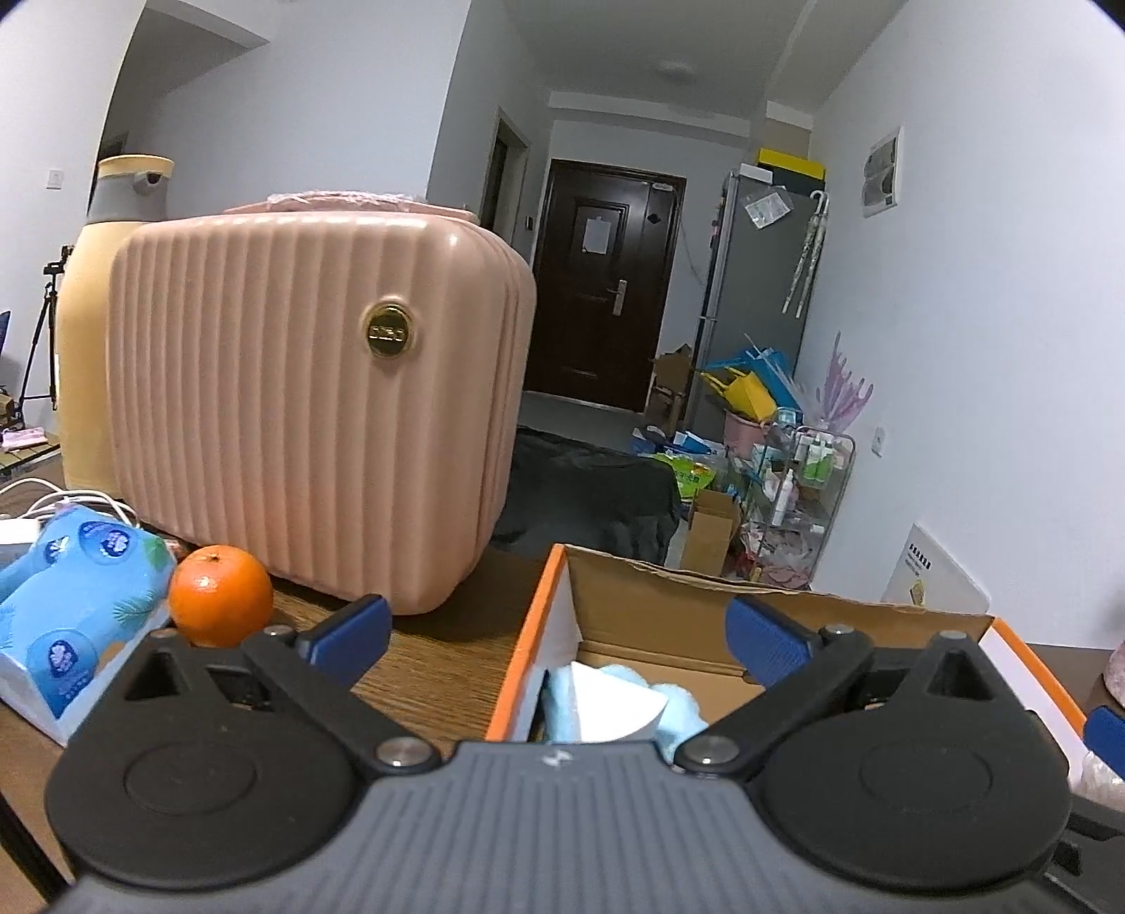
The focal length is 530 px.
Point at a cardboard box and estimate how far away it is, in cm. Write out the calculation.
Location: (712, 525)
Edge pixels: (689, 528), (733, 538)
Apparent size = sqrt((733 - 689)^2 + (538 - 528)^2) = 45 px
Real size ≈ 17.5 cm
Depth = focal length * real size / apparent size = 530 * 17.5 / 45 = 206.1 cm
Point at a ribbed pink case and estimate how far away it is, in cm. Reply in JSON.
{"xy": [264, 433], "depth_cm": 26.9}
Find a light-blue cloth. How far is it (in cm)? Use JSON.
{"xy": [681, 721], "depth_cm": 21.8}
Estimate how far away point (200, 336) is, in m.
0.256
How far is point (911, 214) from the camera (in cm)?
135.3
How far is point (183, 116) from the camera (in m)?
2.203
